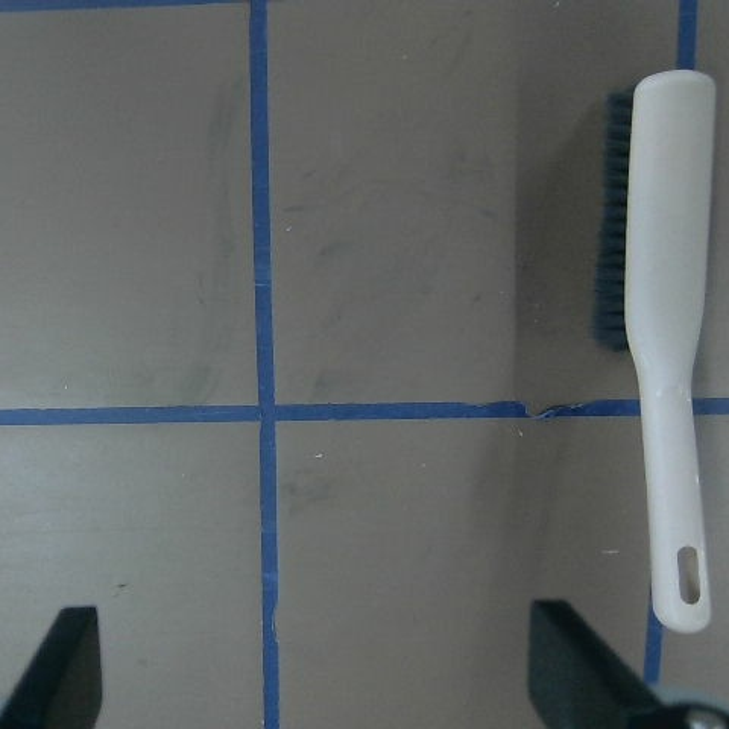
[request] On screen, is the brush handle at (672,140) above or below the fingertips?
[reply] above
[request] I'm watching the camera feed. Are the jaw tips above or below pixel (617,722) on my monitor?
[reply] above
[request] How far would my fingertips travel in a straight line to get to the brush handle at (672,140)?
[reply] ~31.4 centimeters
